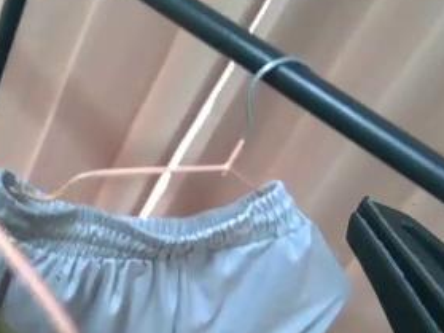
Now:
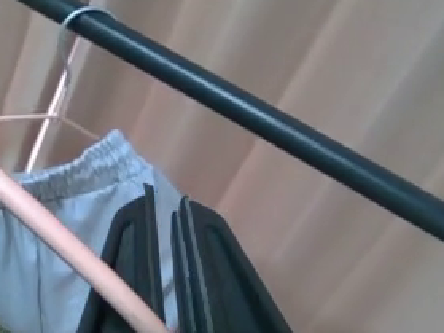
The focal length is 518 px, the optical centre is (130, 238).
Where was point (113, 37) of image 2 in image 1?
[309, 91]
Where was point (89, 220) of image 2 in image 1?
[235, 273]
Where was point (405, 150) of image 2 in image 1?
out of view
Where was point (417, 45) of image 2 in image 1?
out of view
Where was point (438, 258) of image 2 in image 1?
out of view
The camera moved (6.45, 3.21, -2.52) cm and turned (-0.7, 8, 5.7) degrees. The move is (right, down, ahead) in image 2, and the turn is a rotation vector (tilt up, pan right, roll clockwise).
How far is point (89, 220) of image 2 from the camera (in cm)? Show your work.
Match in image 1: (235, 273)
Lens distortion: small
Corrected for the turn = (235, 273) rotated by (0.7, -8, -5.7) degrees = (164, 259)
Parallax in x = 164 − 89 = 75 px
Pixels from centre = 164 − 130 = 34 px
Depth = (focal length × move right − pixels from centre × move ahead) / parallax = (518 × 6.45 − 34 × (-2.52)) / 75 = (3341.1 − (-85.68)) / 75 = 3426.78 / 75 = 45.7 cm
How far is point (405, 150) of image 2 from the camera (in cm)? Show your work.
Match in image 1: out of view, so can't triangulate
Depth by eye ≈ 48.4 cm
